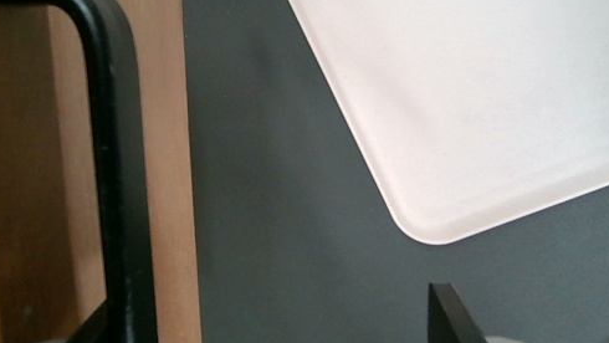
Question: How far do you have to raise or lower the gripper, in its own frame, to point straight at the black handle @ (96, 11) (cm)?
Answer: up: 8.6

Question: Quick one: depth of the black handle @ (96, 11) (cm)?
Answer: 11.4

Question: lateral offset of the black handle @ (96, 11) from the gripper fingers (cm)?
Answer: left: 4.2

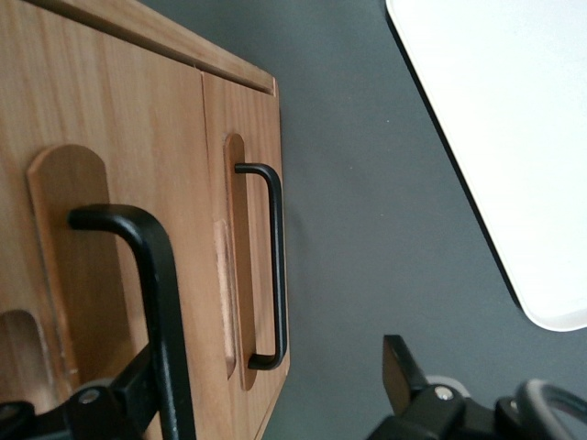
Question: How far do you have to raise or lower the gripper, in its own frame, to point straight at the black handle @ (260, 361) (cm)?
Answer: down: 8.2

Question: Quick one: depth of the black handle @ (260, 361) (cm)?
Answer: 29.4

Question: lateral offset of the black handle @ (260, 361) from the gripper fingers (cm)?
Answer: left: 2.2

